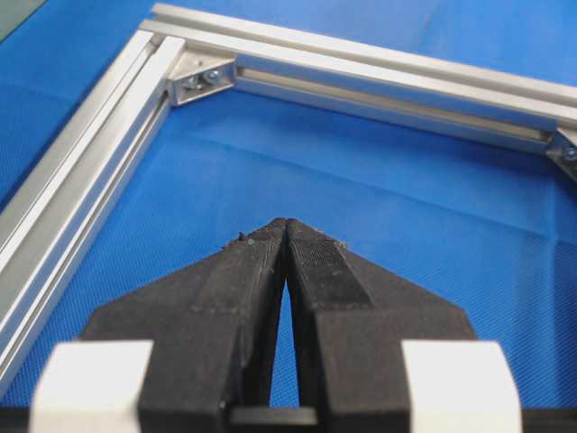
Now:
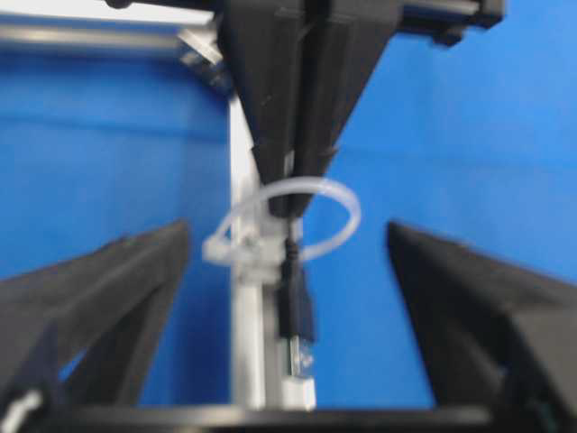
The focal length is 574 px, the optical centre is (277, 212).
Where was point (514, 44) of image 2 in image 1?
out of view
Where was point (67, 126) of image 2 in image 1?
[429, 210]
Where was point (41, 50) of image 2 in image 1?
[400, 122]
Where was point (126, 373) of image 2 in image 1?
on the gripper
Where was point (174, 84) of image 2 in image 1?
[536, 180]
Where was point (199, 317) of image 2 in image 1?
out of view
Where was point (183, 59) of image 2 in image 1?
[548, 154]
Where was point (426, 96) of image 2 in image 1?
out of view
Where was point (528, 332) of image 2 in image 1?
on the gripper
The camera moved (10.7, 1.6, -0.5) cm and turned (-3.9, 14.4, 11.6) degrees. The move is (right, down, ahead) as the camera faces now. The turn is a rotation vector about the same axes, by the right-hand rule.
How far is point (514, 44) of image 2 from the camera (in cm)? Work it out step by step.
Match in image 1: out of view, so can't triangulate
Depth ≈ 39.4 cm
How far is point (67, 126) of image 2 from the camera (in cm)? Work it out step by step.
Match in image 1: (429, 210)
Lens distortion: small
Corrected for the turn = (429, 210) rotated by (3.9, -14.4, -11.6) degrees = (275, 156)
Parallax in x = 275 − 67 = 208 px
Pixels from centre = 275 − 277 = -2 px
Depth = (focal length × move right − pixels from centre × move ahead) / parallax = (574 × 10.7 − (-2) × (-0.5)) / 208 = (6141.8 − 1) / 208 = 6140.8 / 208 = 29.5 cm
